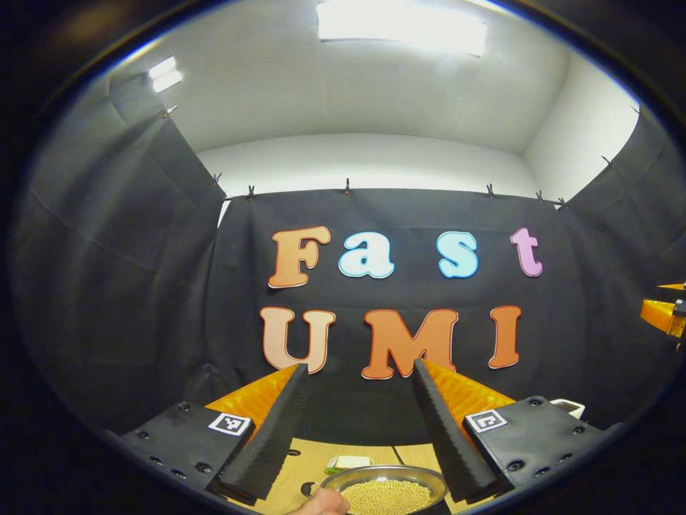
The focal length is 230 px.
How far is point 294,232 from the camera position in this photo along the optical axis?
112.9cm

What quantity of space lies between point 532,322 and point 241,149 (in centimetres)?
303.2

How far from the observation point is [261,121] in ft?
6.22

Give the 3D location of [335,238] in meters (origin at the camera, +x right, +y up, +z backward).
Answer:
(-0.036, 0.101, -1.067)

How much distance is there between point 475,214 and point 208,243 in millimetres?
1399

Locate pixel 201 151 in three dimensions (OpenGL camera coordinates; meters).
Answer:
(-1.934, 1.633, -2.351)

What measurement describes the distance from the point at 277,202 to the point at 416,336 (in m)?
1.08

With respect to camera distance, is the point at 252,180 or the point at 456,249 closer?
the point at 456,249

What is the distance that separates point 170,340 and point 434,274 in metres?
1.11

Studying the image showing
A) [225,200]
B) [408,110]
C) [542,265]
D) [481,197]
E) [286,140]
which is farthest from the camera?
[286,140]

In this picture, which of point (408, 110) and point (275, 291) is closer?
point (275, 291)

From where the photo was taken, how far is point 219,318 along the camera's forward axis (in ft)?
3.03

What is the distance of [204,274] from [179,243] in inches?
9.66

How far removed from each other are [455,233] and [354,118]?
1.75 meters

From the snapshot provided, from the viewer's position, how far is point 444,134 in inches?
74.98

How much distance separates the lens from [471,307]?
796mm

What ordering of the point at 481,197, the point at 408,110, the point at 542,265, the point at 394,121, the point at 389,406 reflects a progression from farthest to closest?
the point at 394,121 → the point at 408,110 → the point at 481,197 → the point at 542,265 → the point at 389,406

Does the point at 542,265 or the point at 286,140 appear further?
the point at 286,140

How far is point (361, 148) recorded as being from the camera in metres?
2.03

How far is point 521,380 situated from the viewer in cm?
61.3

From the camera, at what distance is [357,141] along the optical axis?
2059mm

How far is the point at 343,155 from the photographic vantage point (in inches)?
79.60

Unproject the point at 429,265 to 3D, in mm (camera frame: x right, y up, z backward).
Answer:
(366, -39, -915)
